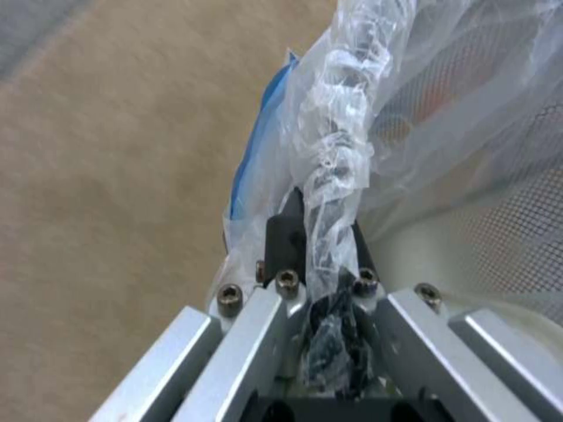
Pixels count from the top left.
> Which is nearer to the camera, would you say: the point at <36, 398> or the point at <509, 106>?
[1] the point at <36, 398>
[2] the point at <509, 106>
[2]
> Which is nearer to the camera, would you say: the point at <481, 217> or the point at <99, 225>?
[1] the point at <99, 225>
[2] the point at <481, 217>
[2]
> Which is nearer to the camera, would you say: the point at <251, 102> or the point at <319, 101>?
[1] the point at <251, 102>
[2] the point at <319, 101>
[2]
> What's the distance from my viewpoint to the point at <542, 82>?
[1] 4 inches
[2] 12 inches
[3] 6 inches
[3]
> What's the as-the-crow-flies distance from the point at <509, 106> to the point at <319, 101>?
[1] 12 inches
[2] 8 inches
[3] 6 inches
[3]
> What's the distance between the point at <542, 82> and the point at <36, 398>?
[1] 9 inches
[2] 36 inches
[3] 18 inches
[4] 5 inches
[3]
